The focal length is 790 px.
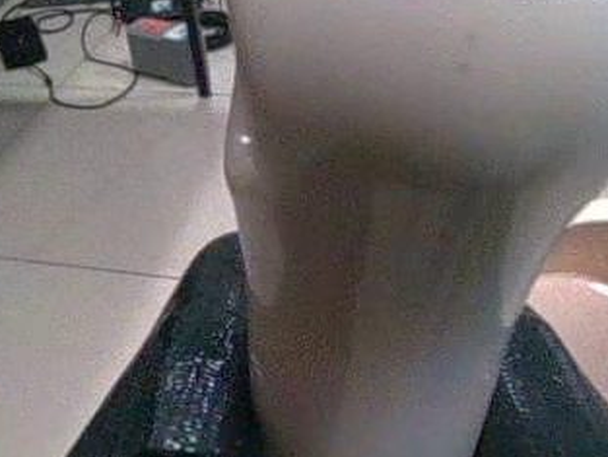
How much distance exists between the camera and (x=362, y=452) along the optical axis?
61mm

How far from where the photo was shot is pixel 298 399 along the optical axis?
60 mm

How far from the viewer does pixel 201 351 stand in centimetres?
6.7

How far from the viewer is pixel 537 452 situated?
0.059 meters

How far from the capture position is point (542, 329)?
79mm

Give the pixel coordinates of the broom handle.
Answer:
(451, 104)

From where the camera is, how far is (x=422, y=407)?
5.8 cm

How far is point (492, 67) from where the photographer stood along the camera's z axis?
0.051m

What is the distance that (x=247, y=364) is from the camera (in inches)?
2.57
